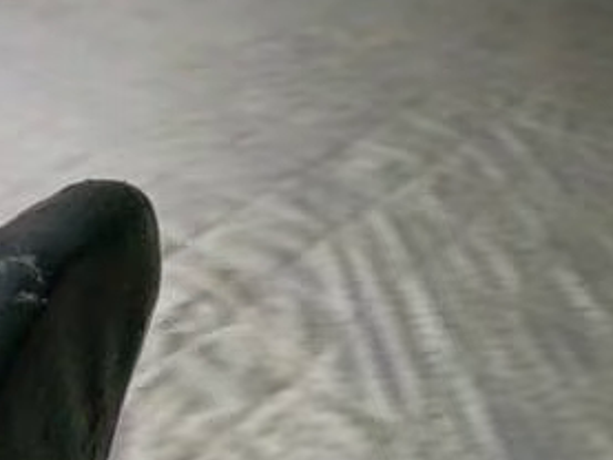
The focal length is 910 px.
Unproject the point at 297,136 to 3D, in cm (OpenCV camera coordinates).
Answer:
(-1.0, -10.9, 103.8)

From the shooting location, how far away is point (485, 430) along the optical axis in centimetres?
65.3

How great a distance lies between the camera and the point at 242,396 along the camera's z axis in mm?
677

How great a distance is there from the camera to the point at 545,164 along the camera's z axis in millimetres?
1006

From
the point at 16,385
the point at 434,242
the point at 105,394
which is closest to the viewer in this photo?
the point at 16,385

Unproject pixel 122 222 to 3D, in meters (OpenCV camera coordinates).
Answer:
(-0.019, -0.001, 0.094)

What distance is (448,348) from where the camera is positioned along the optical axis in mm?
729

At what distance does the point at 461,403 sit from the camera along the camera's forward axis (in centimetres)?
67.5

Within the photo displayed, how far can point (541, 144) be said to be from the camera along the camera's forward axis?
1050 mm

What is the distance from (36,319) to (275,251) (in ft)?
2.519

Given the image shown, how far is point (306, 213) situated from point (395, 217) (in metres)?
0.088

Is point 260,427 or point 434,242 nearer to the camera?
point 260,427

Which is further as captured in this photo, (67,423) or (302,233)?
(302,233)

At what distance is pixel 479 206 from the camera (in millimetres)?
921

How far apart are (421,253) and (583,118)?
40.1cm

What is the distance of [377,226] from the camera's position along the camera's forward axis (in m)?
0.880

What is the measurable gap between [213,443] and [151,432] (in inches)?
1.75

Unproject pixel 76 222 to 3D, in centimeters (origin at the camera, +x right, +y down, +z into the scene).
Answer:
(-2.1, -0.1, 8.7)

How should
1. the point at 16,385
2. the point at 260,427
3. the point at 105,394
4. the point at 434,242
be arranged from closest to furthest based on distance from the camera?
the point at 16,385
the point at 105,394
the point at 260,427
the point at 434,242

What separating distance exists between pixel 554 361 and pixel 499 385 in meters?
0.060

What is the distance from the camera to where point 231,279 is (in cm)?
79.8

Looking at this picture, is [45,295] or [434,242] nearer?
[45,295]

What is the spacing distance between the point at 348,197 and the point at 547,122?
1.091ft
